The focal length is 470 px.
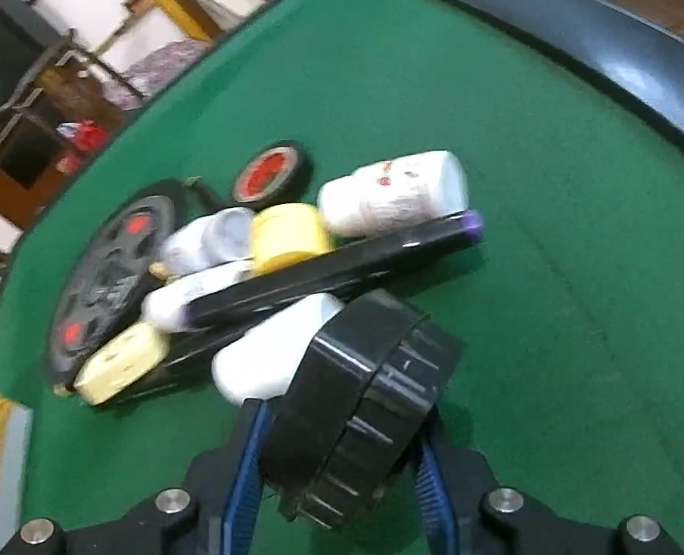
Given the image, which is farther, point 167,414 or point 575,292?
point 167,414

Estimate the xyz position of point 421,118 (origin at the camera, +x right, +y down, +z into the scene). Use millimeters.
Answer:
(50, -100, 278)

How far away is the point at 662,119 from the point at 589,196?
5.7 centimetres

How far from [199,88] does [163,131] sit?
81 mm

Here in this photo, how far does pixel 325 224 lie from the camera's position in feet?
0.75

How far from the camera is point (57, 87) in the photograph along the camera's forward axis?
1347mm

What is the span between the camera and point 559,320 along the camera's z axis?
16.5 cm

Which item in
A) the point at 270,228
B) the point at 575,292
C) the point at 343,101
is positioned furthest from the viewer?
the point at 343,101

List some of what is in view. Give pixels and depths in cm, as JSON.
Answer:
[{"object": "small red-and-black tin", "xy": [271, 172], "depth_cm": 31.0}, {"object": "black round ribbed container", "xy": [362, 407], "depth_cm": 8.7}, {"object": "yellow cap", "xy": [287, 233], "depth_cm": 22.4}]

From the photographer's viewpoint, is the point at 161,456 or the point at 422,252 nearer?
the point at 422,252

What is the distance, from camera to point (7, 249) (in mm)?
2424

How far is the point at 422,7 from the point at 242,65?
0.26m

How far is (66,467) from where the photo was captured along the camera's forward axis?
0.965 feet

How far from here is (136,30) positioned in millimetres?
1931

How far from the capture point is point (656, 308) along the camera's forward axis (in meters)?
0.14

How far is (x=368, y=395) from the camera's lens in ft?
0.28

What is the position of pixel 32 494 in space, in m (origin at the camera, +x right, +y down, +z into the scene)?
(-0.271, 0.188, 0.306)

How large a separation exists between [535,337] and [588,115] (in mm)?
126
